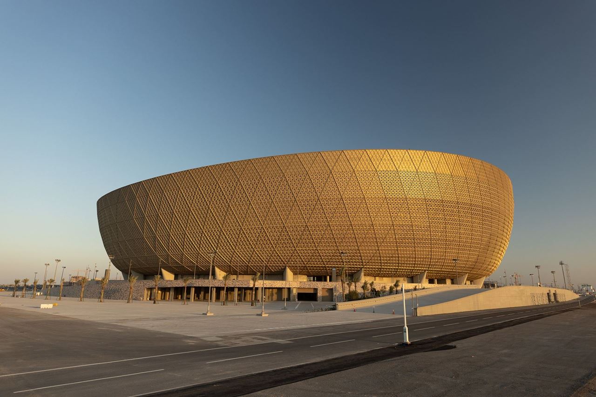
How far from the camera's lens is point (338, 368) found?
9656 millimetres

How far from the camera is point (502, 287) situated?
46.5 m

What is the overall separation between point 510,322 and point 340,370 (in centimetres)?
1991

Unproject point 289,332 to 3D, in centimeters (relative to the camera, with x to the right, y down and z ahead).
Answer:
(-43, 715, 1870)

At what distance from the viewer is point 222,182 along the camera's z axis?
201 ft

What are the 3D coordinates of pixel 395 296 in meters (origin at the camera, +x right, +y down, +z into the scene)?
(11.56, 11.67, 41.81)

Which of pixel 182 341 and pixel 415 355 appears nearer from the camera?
pixel 415 355

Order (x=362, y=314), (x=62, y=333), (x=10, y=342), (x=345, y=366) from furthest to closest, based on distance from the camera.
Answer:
(x=362, y=314)
(x=62, y=333)
(x=10, y=342)
(x=345, y=366)

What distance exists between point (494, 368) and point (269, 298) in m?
54.6

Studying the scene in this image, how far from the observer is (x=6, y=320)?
23.1 m

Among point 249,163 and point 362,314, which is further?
point 249,163

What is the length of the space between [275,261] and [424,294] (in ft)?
84.3

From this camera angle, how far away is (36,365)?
9.98 m

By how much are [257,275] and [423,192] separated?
29688 mm

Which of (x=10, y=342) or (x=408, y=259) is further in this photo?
(x=408, y=259)

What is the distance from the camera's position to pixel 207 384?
7926 mm

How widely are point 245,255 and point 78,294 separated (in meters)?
42.7

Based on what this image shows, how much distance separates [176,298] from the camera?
69.5 m

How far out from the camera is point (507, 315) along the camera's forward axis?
101ft

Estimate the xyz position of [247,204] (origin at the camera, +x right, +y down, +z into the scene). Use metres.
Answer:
(-8.47, 1.06, 59.41)

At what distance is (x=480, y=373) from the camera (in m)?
9.23

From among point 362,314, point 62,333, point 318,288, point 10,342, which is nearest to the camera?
point 10,342

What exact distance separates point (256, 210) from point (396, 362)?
4951 cm
